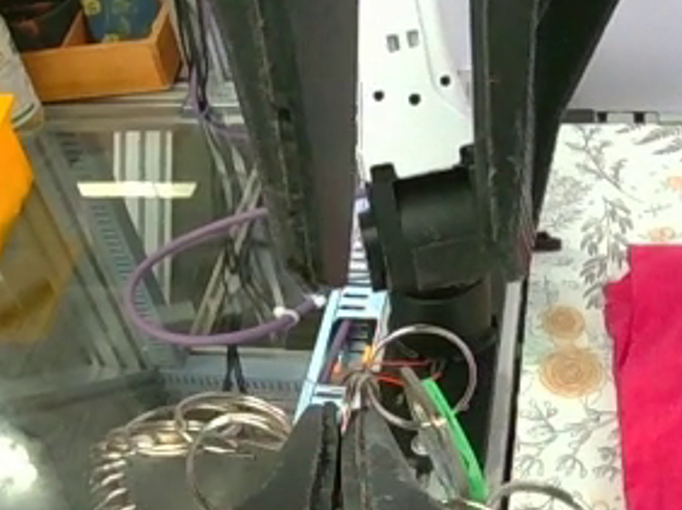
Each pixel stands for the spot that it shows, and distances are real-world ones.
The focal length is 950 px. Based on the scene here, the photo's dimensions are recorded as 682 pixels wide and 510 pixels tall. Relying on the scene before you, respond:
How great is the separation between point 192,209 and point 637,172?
0.340 meters

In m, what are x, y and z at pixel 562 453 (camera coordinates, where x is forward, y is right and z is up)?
(0.535, 0.127, -0.114)

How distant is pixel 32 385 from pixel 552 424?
0.342 m

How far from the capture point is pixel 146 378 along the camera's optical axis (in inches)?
24.59

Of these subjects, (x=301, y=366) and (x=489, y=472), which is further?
(x=301, y=366)

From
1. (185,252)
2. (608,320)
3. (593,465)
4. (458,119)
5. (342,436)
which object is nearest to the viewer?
(342,436)

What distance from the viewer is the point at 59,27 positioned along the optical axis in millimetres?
869

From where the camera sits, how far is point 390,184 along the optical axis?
0.488m

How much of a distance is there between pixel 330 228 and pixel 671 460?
41.1 cm

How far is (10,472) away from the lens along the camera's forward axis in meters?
0.583

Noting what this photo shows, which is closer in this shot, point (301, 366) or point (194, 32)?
point (301, 366)

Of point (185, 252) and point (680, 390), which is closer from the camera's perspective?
point (680, 390)

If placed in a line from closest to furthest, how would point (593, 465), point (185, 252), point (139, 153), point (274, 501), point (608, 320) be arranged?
point (274, 501), point (593, 465), point (608, 320), point (185, 252), point (139, 153)

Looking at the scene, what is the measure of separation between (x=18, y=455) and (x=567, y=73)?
51.7 centimetres

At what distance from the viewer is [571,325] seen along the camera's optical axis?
0.604 meters

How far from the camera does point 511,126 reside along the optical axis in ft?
0.437

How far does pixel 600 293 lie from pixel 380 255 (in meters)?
0.183

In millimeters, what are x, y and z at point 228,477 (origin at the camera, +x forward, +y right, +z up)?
(566, -68, -135)

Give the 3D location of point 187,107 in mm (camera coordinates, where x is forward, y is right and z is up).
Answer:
(852, -136, 130)

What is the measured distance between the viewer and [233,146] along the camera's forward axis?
0.801 metres

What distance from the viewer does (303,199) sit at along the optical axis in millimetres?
145

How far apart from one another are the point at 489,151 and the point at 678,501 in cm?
41.1

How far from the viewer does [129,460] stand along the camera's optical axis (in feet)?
1.861
